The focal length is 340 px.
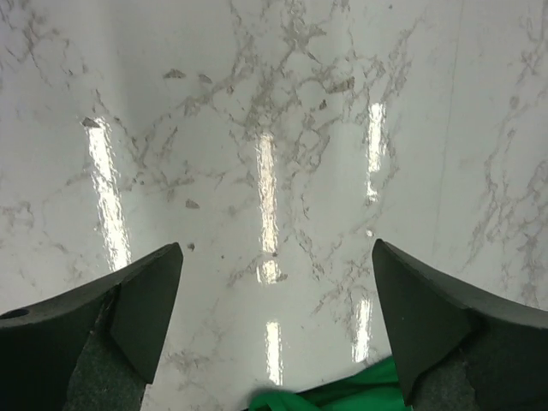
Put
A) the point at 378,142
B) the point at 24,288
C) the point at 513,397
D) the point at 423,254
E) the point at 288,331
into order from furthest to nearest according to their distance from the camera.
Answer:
1. the point at 423,254
2. the point at 288,331
3. the point at 378,142
4. the point at 24,288
5. the point at 513,397

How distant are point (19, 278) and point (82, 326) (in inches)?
8.03

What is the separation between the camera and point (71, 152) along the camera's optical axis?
0.707ft

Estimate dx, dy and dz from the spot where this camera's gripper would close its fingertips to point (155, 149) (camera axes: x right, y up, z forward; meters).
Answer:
(-0.084, 0.058, 0.083)

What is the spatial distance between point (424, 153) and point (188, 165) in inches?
8.31

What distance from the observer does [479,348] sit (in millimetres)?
70

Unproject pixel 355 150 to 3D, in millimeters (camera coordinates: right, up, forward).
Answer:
(65, 48, 284)

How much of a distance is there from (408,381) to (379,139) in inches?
8.60

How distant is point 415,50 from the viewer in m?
0.275

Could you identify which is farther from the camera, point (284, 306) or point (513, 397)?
point (284, 306)

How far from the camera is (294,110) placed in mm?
257

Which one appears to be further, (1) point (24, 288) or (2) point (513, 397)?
(1) point (24, 288)

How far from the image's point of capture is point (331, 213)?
0.294m

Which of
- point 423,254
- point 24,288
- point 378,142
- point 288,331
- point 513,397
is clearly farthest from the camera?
point 423,254

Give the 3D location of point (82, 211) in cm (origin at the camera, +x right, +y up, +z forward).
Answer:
(-13.4, -0.3, 22.8)

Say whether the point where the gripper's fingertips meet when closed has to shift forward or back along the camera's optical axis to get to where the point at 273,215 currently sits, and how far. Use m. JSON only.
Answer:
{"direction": "forward", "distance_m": 0.127}

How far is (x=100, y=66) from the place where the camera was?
0.680 ft

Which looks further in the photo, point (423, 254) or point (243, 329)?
point (423, 254)

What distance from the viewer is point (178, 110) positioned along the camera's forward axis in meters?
0.230

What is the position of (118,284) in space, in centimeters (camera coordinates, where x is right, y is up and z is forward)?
(-4.5, -2.2, 9.3)

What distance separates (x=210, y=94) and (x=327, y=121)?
9.4 cm

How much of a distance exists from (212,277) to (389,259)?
0.181 m

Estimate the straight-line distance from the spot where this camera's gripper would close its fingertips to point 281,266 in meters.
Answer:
0.148

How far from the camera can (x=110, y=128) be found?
0.219 m

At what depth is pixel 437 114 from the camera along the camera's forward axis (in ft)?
0.987

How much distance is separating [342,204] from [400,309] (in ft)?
0.607

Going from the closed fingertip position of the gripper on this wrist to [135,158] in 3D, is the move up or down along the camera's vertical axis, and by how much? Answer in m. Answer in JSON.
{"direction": "up", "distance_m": 0.052}
